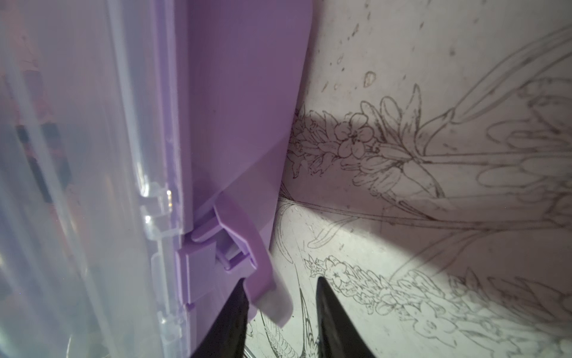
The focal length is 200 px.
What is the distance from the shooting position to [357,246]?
120 millimetres

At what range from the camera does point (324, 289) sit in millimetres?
84

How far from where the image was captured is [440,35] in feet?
0.252

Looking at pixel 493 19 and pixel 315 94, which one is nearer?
pixel 493 19

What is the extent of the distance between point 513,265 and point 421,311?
46mm

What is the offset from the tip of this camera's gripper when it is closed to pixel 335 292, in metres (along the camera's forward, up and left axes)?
(0.044, -0.024, -0.037)

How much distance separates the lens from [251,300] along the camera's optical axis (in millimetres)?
78

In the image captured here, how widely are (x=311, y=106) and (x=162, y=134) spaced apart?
0.274 ft

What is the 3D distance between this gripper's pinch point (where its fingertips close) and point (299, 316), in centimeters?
10.0

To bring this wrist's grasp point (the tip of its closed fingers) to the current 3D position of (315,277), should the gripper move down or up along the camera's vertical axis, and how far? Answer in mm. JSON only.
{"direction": "down", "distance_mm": 19}

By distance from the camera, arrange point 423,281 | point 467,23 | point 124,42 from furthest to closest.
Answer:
point 423,281, point 467,23, point 124,42

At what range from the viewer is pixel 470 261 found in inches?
3.39

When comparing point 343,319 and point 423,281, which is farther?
point 423,281

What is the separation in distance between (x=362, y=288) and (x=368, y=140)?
0.278 ft

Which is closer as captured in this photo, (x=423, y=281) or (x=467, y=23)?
(x=467, y=23)

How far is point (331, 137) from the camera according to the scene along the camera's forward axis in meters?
0.116

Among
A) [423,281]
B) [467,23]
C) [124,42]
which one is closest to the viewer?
[124,42]

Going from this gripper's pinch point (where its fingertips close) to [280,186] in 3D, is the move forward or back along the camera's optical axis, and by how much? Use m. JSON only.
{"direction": "forward", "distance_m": 0.056}

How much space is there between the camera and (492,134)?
0.074 meters

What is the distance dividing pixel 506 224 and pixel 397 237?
4.0 centimetres

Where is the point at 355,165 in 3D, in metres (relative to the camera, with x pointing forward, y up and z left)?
(0.110, 0.005, -0.040)

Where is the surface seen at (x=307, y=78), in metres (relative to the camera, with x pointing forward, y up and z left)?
(0.117, 0.053, -0.015)

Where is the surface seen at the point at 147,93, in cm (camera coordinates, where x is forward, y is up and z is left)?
(5.7, 2.2, 3.8)

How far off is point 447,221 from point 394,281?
1.69 inches

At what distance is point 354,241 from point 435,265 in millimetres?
39

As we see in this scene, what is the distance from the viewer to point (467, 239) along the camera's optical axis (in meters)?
0.085

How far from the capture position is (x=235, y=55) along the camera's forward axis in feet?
0.231
